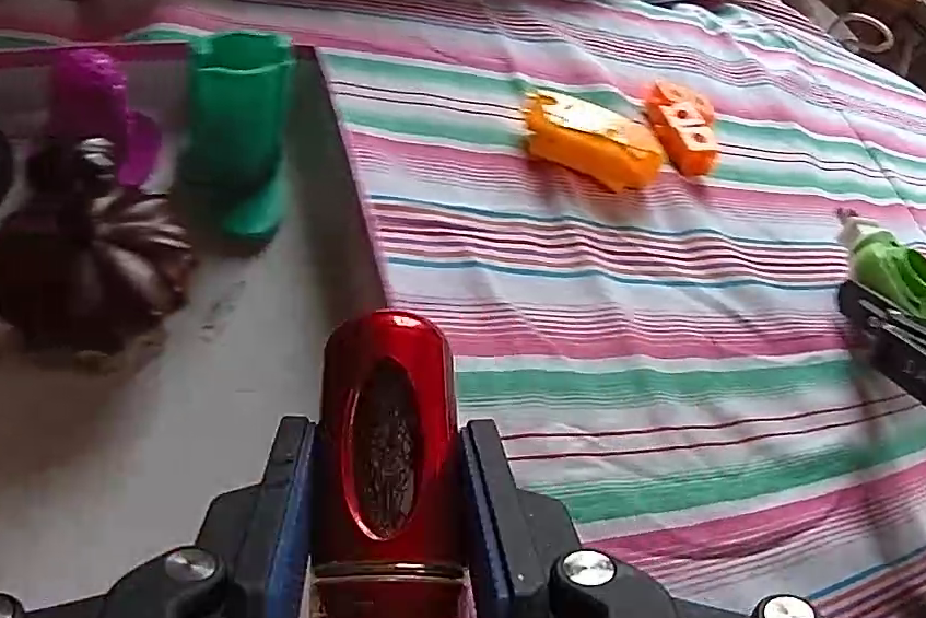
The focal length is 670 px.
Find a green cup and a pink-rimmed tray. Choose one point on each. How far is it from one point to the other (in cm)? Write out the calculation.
Green cup: at (234, 143), depth ~ 22.6 cm
Pink-rimmed tray: at (336, 165), depth ~ 23.7 cm
Offset across the image ~ 3.5 cm
Depth offset = 23.7 - 22.6 = 1.1 cm
Total distance = sqrt(offset across the image**2 + depth offset**2) = sqrt(3.5**2 + 1.1**2) = 3.7 cm
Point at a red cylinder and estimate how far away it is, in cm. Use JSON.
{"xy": [387, 510], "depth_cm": 10.0}
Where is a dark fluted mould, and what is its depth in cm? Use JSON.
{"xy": [92, 269], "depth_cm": 17.2}
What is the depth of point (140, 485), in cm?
17.1
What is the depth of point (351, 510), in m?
0.101
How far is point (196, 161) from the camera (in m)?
0.234
